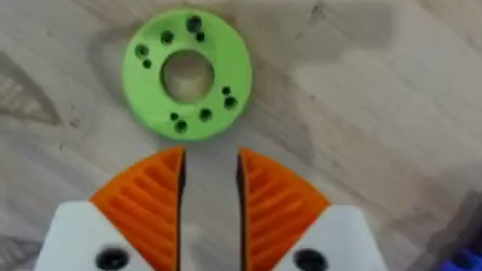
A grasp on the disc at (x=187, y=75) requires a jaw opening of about 8.8 cm.
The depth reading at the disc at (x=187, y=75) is 31.7 cm.
